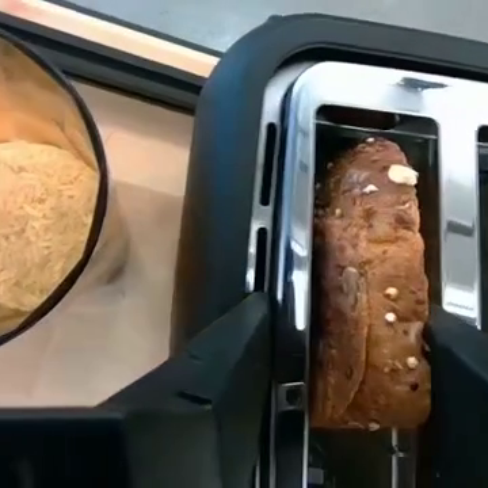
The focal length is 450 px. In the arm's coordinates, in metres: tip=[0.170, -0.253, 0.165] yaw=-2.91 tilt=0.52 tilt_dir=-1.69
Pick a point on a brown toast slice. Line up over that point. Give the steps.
Brown toast slice: at (370, 290)
Going straight down, the gripper lands at: (344, 319)
Gap right in the picture ≈ 0.001 m
Gap up in the picture ≈ 0.007 m
Picture right, in the arm's axes = (cos(yaw), sin(yaw)) = (cos(-2.91), sin(-2.91)) = (-0.973, -0.230)
Picture up, in the arm's axes = (-sin(yaw), cos(yaw)) = (0.230, -0.973)
Move = gap right × picture right + gap up × picture up = 0.001 × (-0.973, -0.230) + 0.007 × (0.230, -0.973) = (0.001, -0.007) m
Goal = tip + move = (0.170, -0.253) + (0.001, -0.007) = (0.171, -0.260) m
Length of the move = √(0.001² + (-0.007)²) = 0.007 m
Lined up before the move (within 0.02 m)? 0.007 < 0.02, so yes
